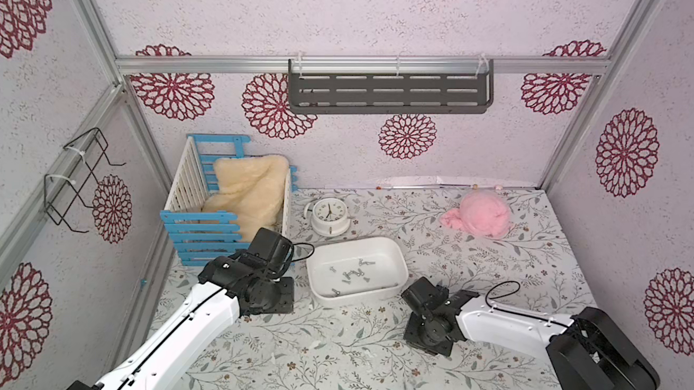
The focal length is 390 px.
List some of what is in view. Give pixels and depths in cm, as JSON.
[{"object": "white plastic storage box", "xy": [340, 272], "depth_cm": 104.2}, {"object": "white round alarm clock", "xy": [327, 216], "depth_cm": 111.6}, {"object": "cream fluffy cloth", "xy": [253, 188], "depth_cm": 111.1}, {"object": "pink plush toy", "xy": [483, 212], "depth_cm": 107.3}, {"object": "blue white slatted crate", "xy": [194, 231], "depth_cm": 109.8}]
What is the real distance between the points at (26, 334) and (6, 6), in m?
0.564
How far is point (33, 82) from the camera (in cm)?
71.7
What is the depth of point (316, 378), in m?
0.871
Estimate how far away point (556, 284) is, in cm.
102.0
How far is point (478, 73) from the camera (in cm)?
95.0
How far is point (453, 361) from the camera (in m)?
0.895
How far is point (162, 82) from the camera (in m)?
0.999
